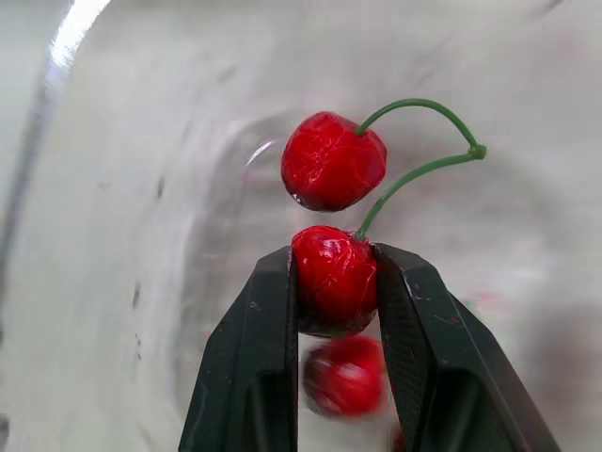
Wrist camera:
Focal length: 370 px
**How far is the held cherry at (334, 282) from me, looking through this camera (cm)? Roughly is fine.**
9 cm

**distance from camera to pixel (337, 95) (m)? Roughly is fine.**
0.13 m

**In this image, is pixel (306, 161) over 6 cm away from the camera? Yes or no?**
yes

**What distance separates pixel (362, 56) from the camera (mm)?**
135 mm

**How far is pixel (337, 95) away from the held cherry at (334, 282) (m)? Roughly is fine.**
0.08 m

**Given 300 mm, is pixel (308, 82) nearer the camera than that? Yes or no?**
yes

